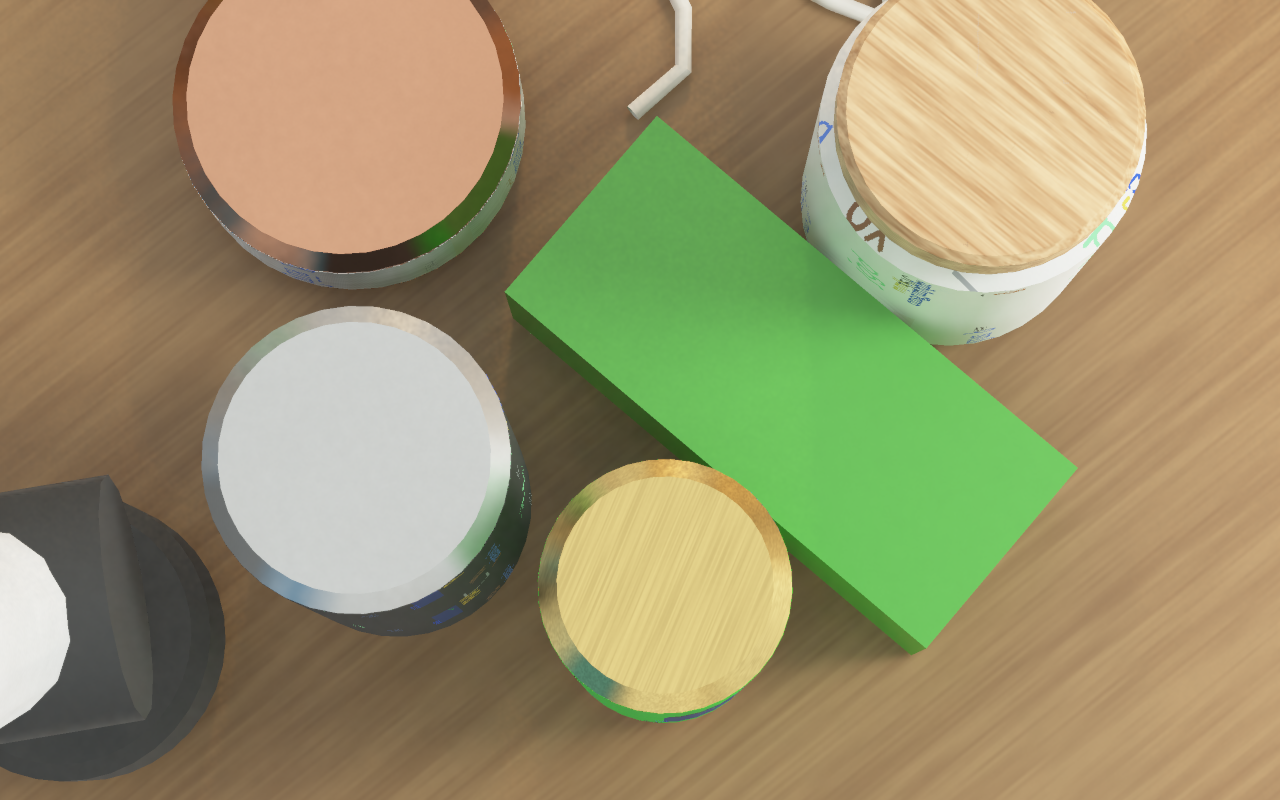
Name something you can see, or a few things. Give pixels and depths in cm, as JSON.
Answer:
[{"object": "can", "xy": [350, 131], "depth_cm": 77.3}]

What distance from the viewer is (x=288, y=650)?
79.4 centimetres

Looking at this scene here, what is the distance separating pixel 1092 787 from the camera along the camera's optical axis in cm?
78.9

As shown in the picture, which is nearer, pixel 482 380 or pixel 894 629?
pixel 482 380

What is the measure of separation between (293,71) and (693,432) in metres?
0.132

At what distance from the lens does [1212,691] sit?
2.597ft

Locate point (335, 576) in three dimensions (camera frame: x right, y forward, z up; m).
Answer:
(-0.064, 0.674, -0.037)

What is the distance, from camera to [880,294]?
2.466ft

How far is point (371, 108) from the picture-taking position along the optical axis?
774 millimetres

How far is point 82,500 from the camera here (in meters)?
0.668

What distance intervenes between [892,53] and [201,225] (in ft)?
0.665

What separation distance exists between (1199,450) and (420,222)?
0.665 feet

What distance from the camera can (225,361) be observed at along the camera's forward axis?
2.633 feet

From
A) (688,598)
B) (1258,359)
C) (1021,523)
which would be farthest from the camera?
(1258,359)

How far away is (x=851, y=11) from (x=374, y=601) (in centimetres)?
22.2

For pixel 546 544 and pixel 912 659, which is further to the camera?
pixel 912 659

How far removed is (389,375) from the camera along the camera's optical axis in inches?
26.72

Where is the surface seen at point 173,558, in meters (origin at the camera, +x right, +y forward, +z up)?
(-0.111, 0.763, -0.038)
